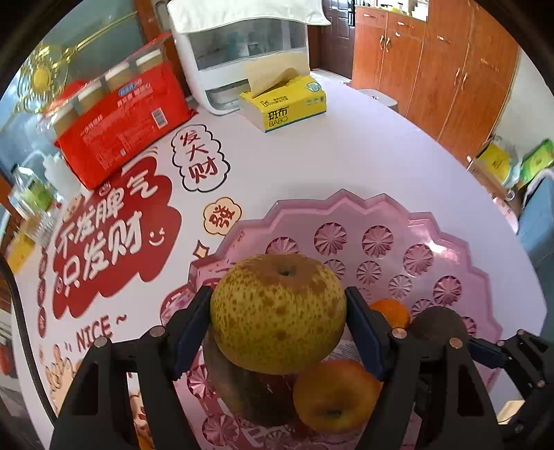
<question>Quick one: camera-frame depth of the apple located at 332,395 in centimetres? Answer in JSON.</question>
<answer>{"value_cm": 10.1}</answer>
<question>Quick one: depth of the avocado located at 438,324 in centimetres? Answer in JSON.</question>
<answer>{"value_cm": 10.5}</answer>
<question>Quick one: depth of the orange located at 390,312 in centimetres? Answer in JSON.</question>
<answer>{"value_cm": 14.0}</answer>
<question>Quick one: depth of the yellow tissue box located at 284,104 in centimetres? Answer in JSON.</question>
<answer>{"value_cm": 29.5}</answer>
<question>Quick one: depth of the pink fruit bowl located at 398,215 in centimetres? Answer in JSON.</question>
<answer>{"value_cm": 15.7}</answer>
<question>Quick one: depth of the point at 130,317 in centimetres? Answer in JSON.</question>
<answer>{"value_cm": 19.5}</answer>
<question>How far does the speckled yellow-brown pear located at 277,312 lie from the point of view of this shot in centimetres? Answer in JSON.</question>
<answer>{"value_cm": 7.9}</answer>
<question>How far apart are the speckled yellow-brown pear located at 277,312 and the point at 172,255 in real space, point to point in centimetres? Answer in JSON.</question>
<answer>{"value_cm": 19.5}</answer>
